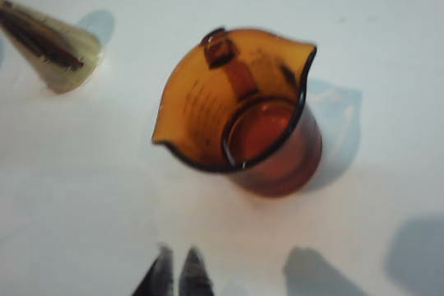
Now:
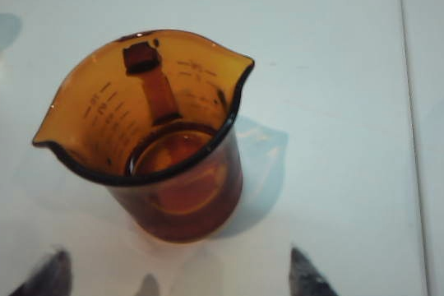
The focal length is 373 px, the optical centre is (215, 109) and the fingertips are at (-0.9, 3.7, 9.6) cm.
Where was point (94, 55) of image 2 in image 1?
[182, 62]
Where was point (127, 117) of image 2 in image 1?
[216, 102]
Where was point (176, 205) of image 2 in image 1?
[267, 174]
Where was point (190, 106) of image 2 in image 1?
[266, 83]
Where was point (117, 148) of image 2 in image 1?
[212, 129]
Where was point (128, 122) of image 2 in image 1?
[217, 105]
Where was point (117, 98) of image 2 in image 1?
[206, 89]
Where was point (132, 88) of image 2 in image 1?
[216, 78]
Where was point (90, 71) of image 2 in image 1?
[182, 75]
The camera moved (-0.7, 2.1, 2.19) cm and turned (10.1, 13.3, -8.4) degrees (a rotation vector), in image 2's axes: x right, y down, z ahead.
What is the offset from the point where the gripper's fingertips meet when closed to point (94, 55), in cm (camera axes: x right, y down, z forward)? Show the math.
In image 1: (182, 62)
Lens distortion: small
Without the rotation = (182, 62) rotated by (-10.1, -13.3, 8.4) degrees = (95, 116)
Parallax in y = 116 - 55 = 61 px
Pixels from centre = 116 - 109 = 7 px
Depth = (focal length × move down - pixels from centre × move ahead) / parallax = (373 × 2.1 - 7 × 2.19) / 61 = (783.3 - 15.33) / 61 = 767.97 / 61 = 12.6 cm
Right of the camera = (x - centre x) × depth / focal length = (94 - 215) × 12.6 / 373 = -4.1 cm
Down from the camera = (y - centre y) × depth / focal length = (55 - 109) × 12.6 / 373 = -1.8 cm
Offset = (right, down, depth) - fingertips = (-4.1, -1.8, 12.6) - (-0.9, 3.7, 9.6) = (-3.2, -5.5, 3.0) cm
Is that point where the fingertips would close? no
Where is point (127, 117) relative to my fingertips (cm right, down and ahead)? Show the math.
In image 1: (216, 102)
Lens distortion: small
Without the rotation = (216, 102) rotated by (-10.1, -13.3, 8.4) degrees = (124, 163)
Parallax in y = 163 - 117 = 46 px
Pixels from centre = 163 - 109 = 54 px
Depth = (focal length × move down - pixels from centre × move ahead) / parallax = (373 × 2.1 - 54 × 2.19) / 46 = (783.3 - 118.26) / 46 = 665.04 / 46 = 14.5 cm
Right of the camera = (x - centre x) × depth / focal length = (127 - 215) × 14.5 / 373 = -3.4 cm
Down from the camera = (y - centre y) × depth / focal length = (117 - 109) × 14.5 / 373 = 0.3 cm
Offset = (right, down, depth) - fingertips = (-3.4, 0.3, 14.5) - (-0.9, 3.7, 9.6) = (-2.5, -3.4, 4.9) cm
Is that point where the fingertips would close? no
